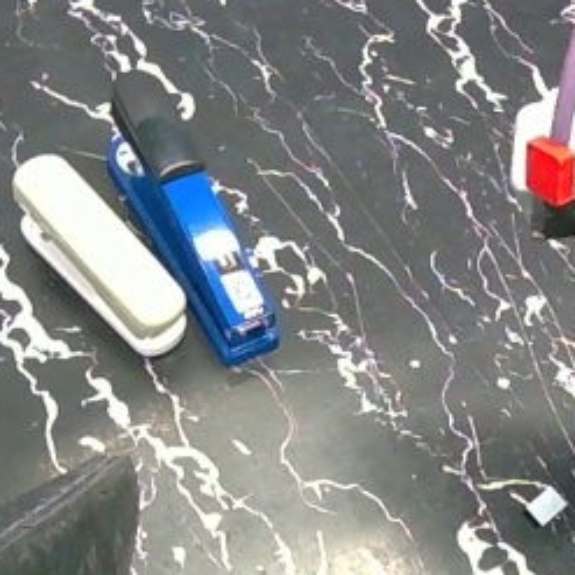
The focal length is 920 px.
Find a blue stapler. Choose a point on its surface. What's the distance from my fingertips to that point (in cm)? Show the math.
Where the fingertips would meet: at (402, 482), depth ≈ 14.9 cm
Blue stapler: at (159, 171), depth ≈ 44.7 cm
Forward = object depth − fingertip depth = 44.7 − 14.9 = 29.8 cm
Right of the fingertips ≈ -12.3 cm
Down from the fingertips ≈ -11.6 cm
Total distance = √(forward² + right² + down²) = √(29.8² + (-12.3)² + (-11.6)²) = 34.3 cm
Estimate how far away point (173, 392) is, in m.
0.45
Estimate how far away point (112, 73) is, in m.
0.53
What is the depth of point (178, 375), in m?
0.46
